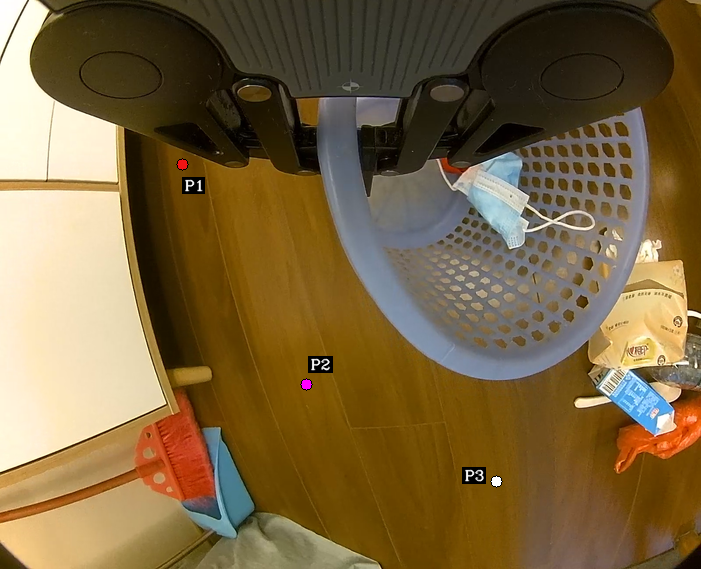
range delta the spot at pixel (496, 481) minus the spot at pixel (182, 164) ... -22 centimetres
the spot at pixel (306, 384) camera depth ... 49 centimetres
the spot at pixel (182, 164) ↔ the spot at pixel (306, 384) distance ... 48 centimetres
